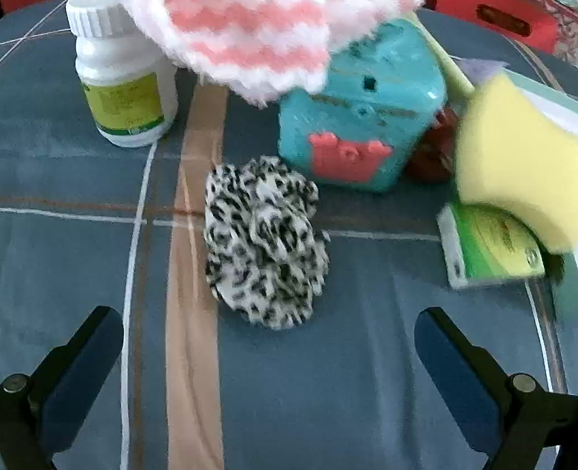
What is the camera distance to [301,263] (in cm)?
16.3

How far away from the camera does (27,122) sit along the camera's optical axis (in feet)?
0.669

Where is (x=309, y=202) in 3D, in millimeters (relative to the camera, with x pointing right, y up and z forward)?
(11, 17, 182)

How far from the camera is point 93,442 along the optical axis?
0.124 m

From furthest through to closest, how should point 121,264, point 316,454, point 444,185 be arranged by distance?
point 444,185 > point 121,264 > point 316,454

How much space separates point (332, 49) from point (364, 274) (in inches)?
4.54

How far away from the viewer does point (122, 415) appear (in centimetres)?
13.4

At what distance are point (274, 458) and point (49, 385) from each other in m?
0.111

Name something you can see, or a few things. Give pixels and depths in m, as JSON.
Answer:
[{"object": "green tissue pack", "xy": [493, 246], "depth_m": 0.176}, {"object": "yellow sponge", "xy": [521, 167], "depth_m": 0.145}, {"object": "teal box", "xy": [358, 111], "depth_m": 0.151}, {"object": "pink-and-white fluffy cloth", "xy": [257, 4], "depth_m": 0.111}, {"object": "white bottle", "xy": [125, 77], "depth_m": 0.164}, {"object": "leopard-print scrunchie", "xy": [262, 240], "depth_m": 0.157}]

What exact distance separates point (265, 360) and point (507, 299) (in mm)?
154

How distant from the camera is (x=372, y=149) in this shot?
17.4cm

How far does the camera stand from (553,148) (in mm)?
148

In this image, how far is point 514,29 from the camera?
1.578 feet

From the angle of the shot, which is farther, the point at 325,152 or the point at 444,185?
the point at 444,185

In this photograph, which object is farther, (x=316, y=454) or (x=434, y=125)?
(x=434, y=125)

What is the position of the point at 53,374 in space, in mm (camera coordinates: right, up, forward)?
(-56, -35, 65)

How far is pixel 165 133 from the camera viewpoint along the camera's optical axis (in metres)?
0.216

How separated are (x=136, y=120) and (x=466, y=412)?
0.720 ft
